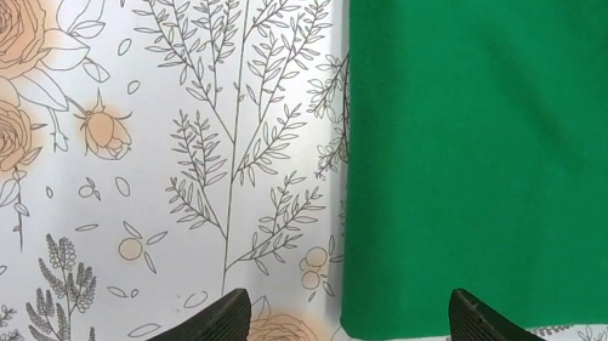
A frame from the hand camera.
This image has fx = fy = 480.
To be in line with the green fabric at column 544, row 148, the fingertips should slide 8.8 centimetres to the right.
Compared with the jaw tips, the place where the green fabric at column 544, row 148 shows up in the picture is higher.
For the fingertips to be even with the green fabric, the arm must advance 8.9 centimetres.
